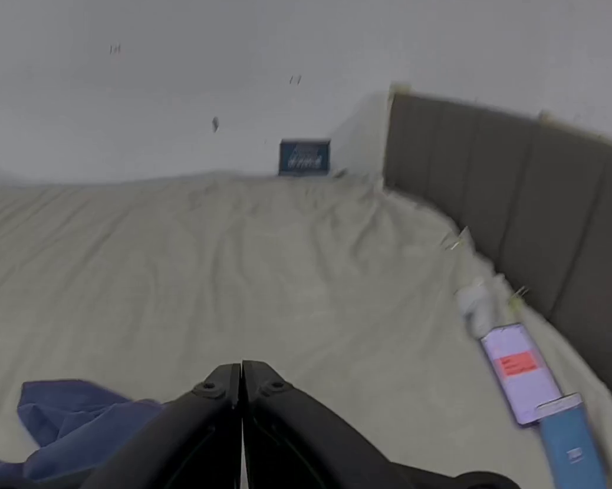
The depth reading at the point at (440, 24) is 0.998 m.
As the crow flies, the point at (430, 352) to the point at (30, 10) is 1.477 m.
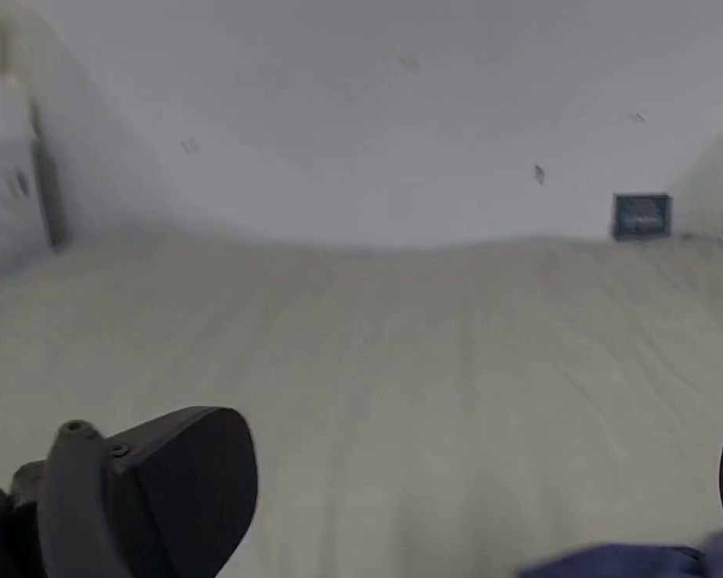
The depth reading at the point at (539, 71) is 0.920 m.
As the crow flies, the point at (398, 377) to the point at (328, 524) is 0.254 m.
